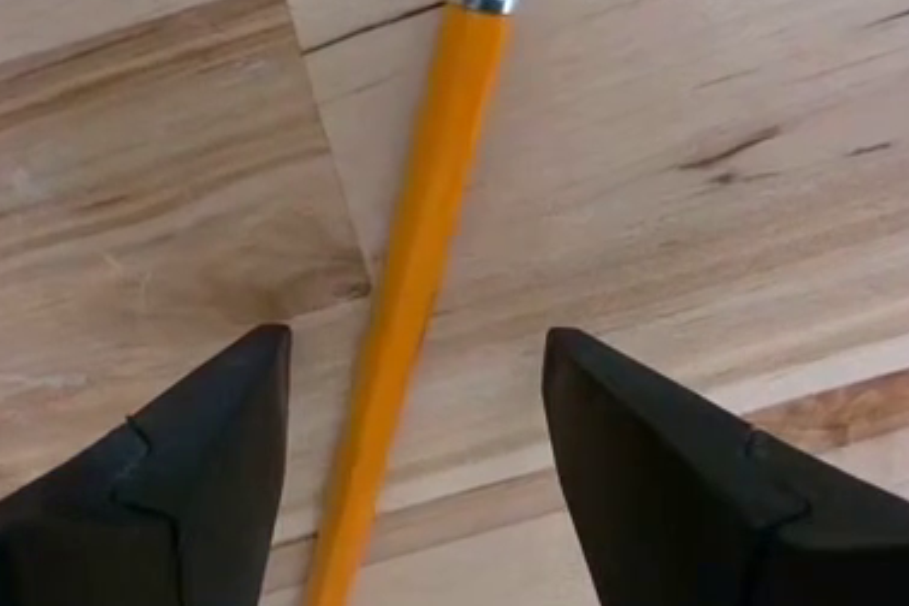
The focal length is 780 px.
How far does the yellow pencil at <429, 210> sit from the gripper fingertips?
about 0.026 metres
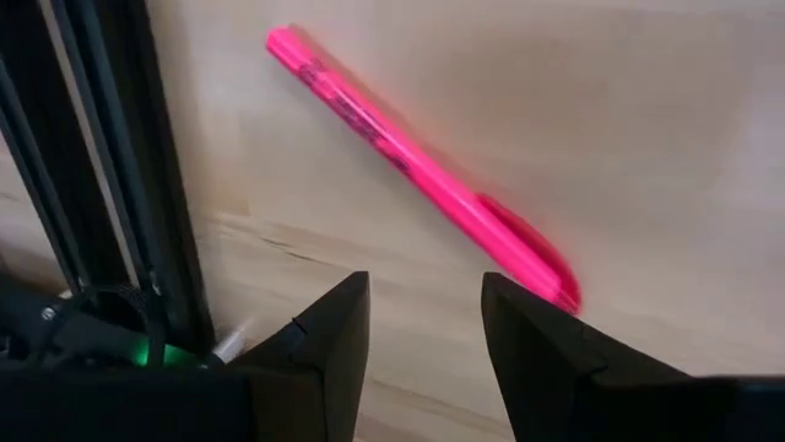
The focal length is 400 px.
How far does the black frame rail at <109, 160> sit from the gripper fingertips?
about 0.138 metres
